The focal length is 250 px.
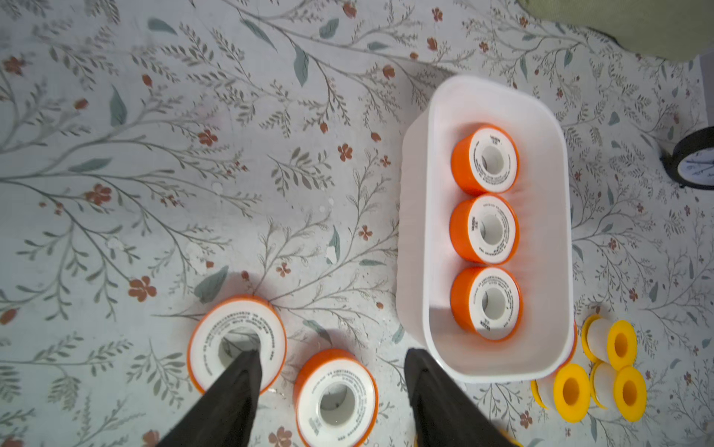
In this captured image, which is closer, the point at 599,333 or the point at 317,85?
the point at 317,85

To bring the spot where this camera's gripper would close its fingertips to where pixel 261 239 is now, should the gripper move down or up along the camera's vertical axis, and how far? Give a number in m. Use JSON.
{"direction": "up", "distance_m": 0.035}

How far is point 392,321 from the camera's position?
24.7cm

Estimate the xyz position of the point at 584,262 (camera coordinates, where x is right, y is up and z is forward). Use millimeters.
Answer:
(323, -50, 328)

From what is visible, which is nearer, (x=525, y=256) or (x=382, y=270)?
(x=382, y=270)

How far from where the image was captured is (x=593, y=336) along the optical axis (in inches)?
12.35

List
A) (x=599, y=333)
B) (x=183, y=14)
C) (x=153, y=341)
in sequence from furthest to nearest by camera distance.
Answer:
1. (x=599, y=333)
2. (x=183, y=14)
3. (x=153, y=341)

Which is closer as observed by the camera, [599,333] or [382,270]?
[382,270]

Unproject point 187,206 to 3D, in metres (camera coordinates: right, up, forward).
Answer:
(-0.125, 0.012, 0.206)

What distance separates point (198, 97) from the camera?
21.6cm

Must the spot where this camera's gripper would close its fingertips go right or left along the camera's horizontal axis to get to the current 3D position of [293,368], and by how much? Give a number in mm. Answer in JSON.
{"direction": "left", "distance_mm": 40}

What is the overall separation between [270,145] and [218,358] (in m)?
0.167

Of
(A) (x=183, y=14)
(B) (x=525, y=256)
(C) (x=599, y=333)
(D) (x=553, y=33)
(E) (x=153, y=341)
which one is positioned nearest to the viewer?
(E) (x=153, y=341)

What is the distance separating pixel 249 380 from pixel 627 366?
18.09 inches

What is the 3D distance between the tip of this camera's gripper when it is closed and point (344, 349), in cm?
14.9

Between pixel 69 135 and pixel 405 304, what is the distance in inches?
11.55

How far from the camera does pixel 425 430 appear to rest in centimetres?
8.1

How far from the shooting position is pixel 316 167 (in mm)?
240

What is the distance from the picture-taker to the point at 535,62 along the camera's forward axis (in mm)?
336

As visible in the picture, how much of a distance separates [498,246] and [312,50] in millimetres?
268

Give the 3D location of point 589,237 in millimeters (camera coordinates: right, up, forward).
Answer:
(336, -20, 335)

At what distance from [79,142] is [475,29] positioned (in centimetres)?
42.3

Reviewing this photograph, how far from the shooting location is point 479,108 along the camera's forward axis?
25.4cm

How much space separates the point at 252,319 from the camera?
192 mm

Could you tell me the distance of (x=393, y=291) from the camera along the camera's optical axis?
0.250 m

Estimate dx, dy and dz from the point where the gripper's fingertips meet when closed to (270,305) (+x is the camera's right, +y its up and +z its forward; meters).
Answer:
(-0.061, -0.017, 0.122)

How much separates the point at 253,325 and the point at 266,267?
0.150 feet
